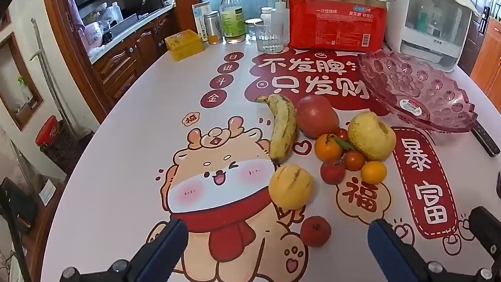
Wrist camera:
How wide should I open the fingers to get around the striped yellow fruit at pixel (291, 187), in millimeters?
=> It's about 49 mm across.
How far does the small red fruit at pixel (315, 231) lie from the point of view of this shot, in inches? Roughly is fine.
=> It's 9 in away.
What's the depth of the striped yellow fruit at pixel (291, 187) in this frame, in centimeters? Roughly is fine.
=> Roughly 23 cm.
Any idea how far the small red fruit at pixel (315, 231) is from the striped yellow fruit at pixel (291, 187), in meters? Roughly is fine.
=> roughly 0.05 m
